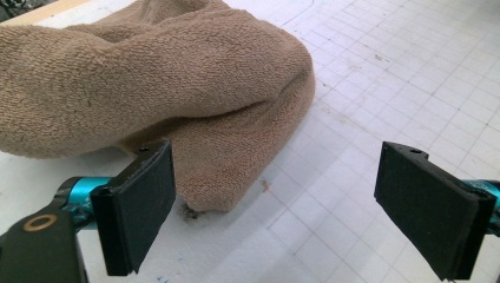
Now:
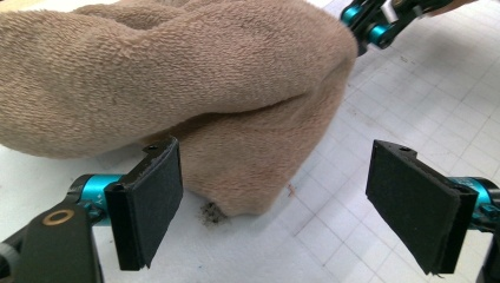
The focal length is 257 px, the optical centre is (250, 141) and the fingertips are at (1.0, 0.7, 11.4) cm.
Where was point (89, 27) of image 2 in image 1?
[69, 39]
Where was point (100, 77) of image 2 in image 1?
[77, 81]
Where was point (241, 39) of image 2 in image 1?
[205, 51]
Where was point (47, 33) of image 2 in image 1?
[31, 44]
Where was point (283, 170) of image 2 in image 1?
[245, 168]
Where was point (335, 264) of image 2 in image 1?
[305, 253]
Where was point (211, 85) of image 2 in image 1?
[178, 90]
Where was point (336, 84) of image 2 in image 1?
[296, 92]
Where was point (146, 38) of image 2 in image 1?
[118, 48]
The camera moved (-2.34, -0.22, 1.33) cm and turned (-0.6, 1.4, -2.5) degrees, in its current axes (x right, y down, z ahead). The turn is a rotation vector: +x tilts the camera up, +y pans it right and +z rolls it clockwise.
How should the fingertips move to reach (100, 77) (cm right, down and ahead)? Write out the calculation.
Match in image 1: (77, 81)
Lens distortion: small
Without the rotation = (77, 81) rotated by (0.6, -1.4, 2.5) degrees = (70, 69)
Parallax in x = 70 - 100 = -30 px
Pixels from centre = 70 - 250 = -180 px
Depth = (focal length * move right - pixels from centre * move ahead) / parallax = (257 * (-2.34) - (-180) * 1.33) / (-30) = (-601.38 - (-239.4)) / (-30) = -361.98 / (-30) = 12.1 cm
Right of the camera = (x - centre x) * depth / focal length = (100 - 250) * 12.1 / 257 = -7.1 cm
Down from the camera = (y - centre y) * depth / focal length = (77 - 141) * 12.1 / 257 = -3.0 cm
From the fingertips = (right, down, depth) - fingertips = (-7.1, -3.0, 12.1) - (1.0, 0.7, 11.4) = (-8.1, -3.7, 0.7) cm
Between the fingers? no
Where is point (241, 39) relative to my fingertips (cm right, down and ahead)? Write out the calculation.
Match in image 1: (205, 51)
Lens distortion: small
Without the rotation = (205, 51) rotated by (0.6, -1.4, 2.5) degrees = (202, 46)
Parallax in x = 202 - 241 = -39 px
Pixels from centre = 202 - 250 = -48 px
Depth = (focal length * move right - pixels from centre * move ahead) / parallax = (257 * (-2.34) - (-48) * 1.33) / (-39) = (-601.38 - (-63.84)) / (-39) = -537.54 / (-39) = 13.8 cm
Right of the camera = (x - centre x) * depth / focal length = (241 - 250) * 13.8 / 257 = -0.5 cm
Down from the camera = (y - centre y) * depth / focal length = (39 - 141) * 13.8 / 257 = -5.5 cm
From the fingertips = (right, down, depth) - fingertips = (-0.5, -5.5, 13.8) - (1.0, 0.7, 11.4) = (-1.5, -6.2, 2.4) cm
Between the fingers? no
